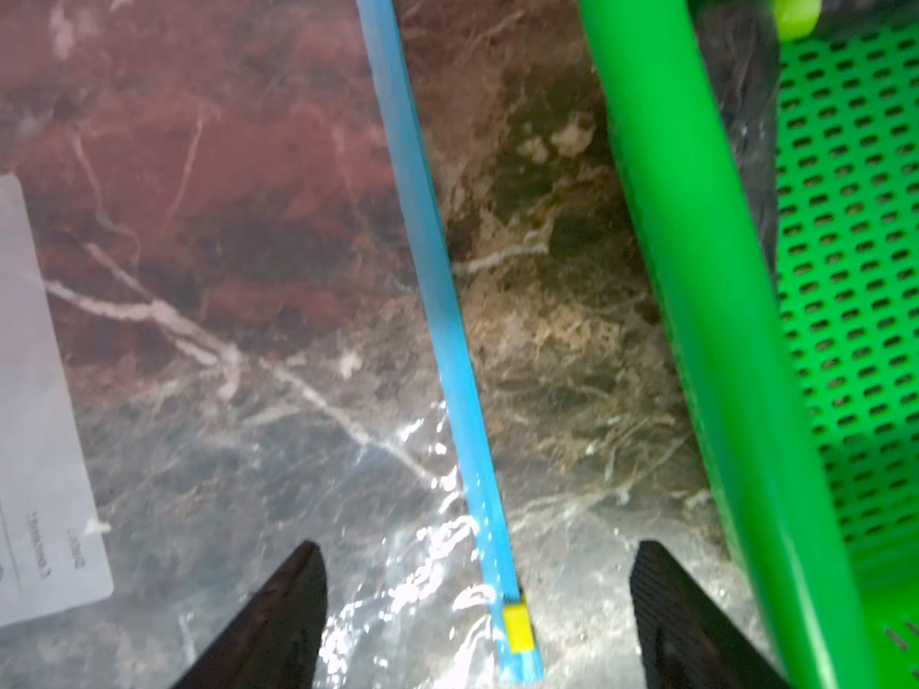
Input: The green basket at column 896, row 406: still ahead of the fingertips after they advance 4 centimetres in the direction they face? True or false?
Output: True
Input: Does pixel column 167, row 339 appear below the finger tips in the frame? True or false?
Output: False
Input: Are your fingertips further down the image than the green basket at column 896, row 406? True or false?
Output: True
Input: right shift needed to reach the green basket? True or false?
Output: True
